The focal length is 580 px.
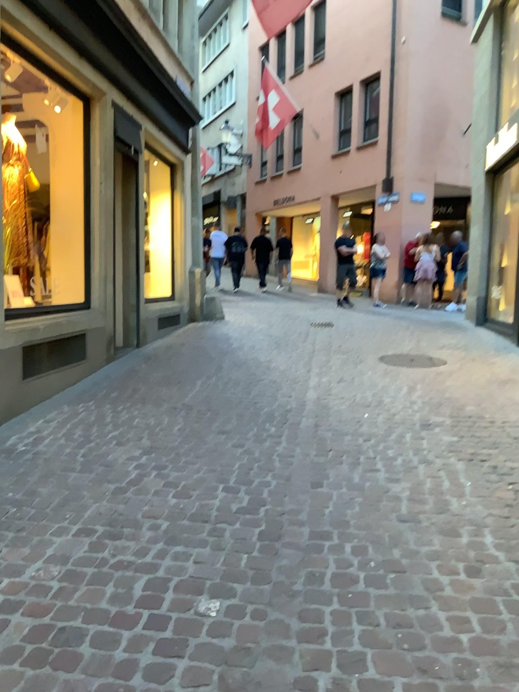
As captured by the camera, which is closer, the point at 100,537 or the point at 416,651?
the point at 416,651

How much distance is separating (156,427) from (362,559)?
1.92m

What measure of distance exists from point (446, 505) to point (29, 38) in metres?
3.99

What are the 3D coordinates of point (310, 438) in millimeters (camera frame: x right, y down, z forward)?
(333, 633, 3664)

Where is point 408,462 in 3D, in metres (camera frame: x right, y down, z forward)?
(0.84, 0.70, 3.24)

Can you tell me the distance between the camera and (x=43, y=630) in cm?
183

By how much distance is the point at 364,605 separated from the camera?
1.97 meters

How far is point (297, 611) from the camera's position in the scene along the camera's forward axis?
1.94 meters

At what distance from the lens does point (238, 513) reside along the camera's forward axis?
2.64 meters

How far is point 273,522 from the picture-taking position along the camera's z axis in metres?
2.57

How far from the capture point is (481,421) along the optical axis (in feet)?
12.9

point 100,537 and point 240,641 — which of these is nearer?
point 240,641

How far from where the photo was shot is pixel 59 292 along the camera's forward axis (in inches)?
192

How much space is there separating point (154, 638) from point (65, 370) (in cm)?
327

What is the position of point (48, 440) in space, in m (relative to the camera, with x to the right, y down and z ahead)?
(-1.27, 0.62, 3.49)

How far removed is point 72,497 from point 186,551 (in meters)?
0.75

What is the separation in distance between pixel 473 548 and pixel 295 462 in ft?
3.83

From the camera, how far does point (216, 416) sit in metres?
4.08

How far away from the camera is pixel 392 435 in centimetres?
368

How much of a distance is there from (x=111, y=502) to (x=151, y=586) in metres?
0.72
